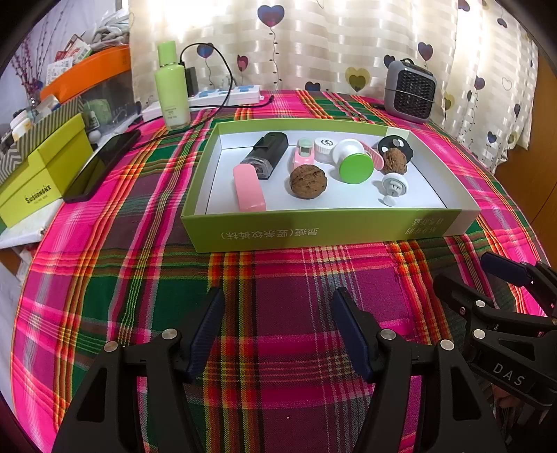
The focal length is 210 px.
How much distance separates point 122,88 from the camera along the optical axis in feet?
1.070

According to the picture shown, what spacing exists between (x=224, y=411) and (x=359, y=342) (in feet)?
0.251

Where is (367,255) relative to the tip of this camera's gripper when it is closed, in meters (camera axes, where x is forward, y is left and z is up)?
(0.010, -0.063, 0.022)

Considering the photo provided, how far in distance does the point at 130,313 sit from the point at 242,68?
1.795ft

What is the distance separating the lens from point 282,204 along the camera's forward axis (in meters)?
0.170

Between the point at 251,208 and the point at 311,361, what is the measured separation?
10.1 centimetres

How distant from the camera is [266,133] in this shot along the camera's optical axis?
0.213m

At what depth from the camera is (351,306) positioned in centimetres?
9.2

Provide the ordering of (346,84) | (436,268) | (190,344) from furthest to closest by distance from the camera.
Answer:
1. (346,84)
2. (436,268)
3. (190,344)

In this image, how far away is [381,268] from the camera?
13.4cm

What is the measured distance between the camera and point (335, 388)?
88 millimetres

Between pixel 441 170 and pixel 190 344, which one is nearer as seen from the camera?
pixel 190 344

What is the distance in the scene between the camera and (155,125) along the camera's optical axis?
319 millimetres

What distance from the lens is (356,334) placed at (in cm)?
7.6

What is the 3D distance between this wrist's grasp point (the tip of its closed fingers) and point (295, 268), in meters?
0.019

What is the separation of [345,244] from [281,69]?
0.498 meters

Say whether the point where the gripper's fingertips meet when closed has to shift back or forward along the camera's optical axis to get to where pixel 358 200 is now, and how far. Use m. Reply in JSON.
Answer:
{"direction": "forward", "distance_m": 0.045}

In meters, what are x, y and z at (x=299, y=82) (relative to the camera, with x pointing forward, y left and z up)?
(0.434, -0.054, 0.386)

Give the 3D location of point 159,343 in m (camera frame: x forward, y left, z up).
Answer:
(0.065, 0.045, -0.040)

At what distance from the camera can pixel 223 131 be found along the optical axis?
0.683 ft

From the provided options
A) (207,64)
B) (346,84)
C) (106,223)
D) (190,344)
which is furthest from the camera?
(346,84)

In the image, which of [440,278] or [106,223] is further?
[106,223]

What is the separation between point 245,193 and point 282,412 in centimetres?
13.6

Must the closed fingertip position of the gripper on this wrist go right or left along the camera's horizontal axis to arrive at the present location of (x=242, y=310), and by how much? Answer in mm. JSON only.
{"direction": "left", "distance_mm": 21}

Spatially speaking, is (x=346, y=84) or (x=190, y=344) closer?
(x=190, y=344)

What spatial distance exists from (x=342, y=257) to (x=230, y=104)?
1.196ft

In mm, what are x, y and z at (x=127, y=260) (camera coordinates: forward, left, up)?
(137, 117, -18)
